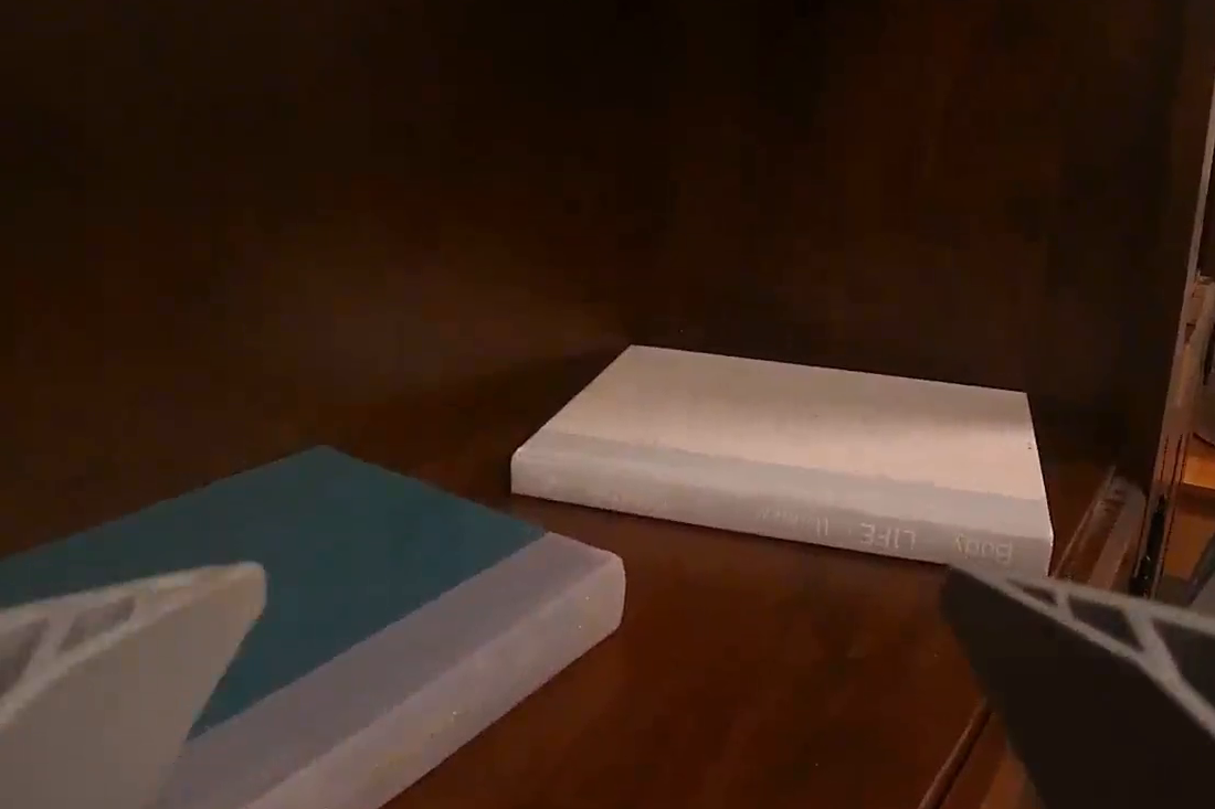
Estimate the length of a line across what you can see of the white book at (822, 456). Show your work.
Real size: about 23.4 cm
Opposite edges: (551, 420), (1043, 486)
Size in the image = sqrt((1043 - 551)^2 + (486 - 420)^2) = 496 px
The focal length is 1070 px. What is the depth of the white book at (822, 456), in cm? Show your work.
Depth = focal length * real size / size in the image = 1070 * 23.4 / 496 = 50.5 cm
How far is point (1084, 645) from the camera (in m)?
0.086
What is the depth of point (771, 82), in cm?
66.0
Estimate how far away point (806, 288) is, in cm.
67.5
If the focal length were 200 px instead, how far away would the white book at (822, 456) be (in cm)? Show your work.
Depth = focal length * real size / size in the image = 200 * 23.4 / 496 = 9.4 cm
